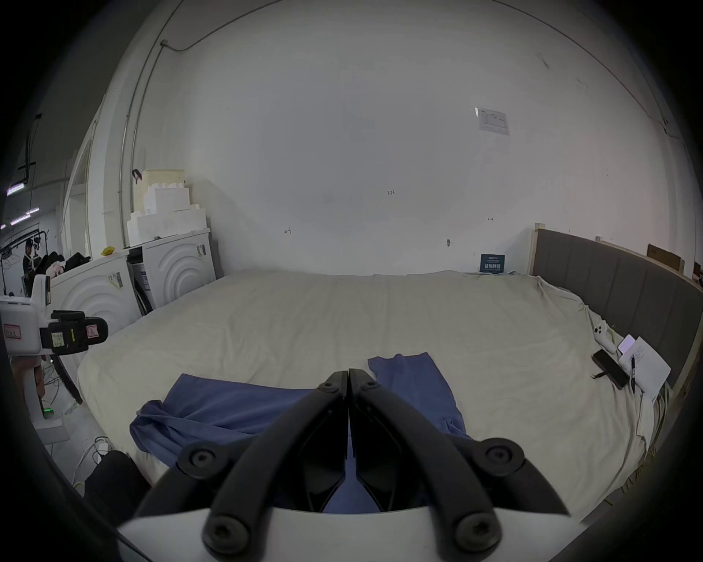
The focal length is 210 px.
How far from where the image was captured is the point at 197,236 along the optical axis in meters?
1.125

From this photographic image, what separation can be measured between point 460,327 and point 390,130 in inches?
42.36

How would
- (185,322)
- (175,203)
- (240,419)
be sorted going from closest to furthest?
(240,419) < (185,322) < (175,203)

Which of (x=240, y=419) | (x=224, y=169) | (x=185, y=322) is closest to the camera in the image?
(x=240, y=419)

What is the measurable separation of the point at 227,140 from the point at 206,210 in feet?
1.845

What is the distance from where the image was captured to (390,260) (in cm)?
121.0

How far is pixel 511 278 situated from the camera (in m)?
0.927

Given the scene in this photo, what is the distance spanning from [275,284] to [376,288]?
20.67 inches

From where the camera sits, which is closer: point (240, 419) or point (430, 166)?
point (240, 419)

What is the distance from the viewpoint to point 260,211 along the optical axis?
124.5 cm

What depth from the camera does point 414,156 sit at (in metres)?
1.001

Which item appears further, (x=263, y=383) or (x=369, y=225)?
(x=369, y=225)

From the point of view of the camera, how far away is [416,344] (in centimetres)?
52.5

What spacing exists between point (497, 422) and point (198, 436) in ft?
1.793

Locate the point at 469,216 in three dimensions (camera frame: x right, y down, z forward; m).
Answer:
(0.686, -0.381, 1.051)

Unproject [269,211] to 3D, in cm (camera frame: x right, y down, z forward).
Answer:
(-53.3, -45.6, 123.5)

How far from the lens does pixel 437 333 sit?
1.855 feet

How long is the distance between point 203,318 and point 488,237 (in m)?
1.510

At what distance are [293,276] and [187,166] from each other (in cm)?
138.0

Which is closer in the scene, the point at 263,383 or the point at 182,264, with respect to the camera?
the point at 263,383

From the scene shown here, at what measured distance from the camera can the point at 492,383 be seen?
35.5cm

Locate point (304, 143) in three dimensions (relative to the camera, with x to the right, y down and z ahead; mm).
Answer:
(-282, -833, 1057)

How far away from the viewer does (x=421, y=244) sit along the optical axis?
1151 mm
